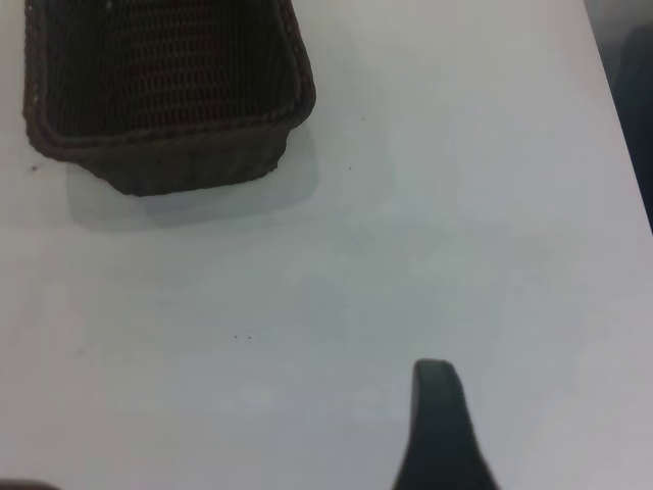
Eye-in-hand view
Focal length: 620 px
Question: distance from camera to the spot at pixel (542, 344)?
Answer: 462 millimetres

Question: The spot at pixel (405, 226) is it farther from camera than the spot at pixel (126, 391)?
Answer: yep

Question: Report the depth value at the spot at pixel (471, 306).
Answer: 473 millimetres

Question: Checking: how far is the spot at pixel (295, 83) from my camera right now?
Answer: 442 millimetres

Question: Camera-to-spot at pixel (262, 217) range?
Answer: 503 millimetres

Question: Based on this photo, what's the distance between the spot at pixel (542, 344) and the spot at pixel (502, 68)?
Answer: 285 millimetres

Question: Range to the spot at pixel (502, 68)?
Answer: 606 millimetres

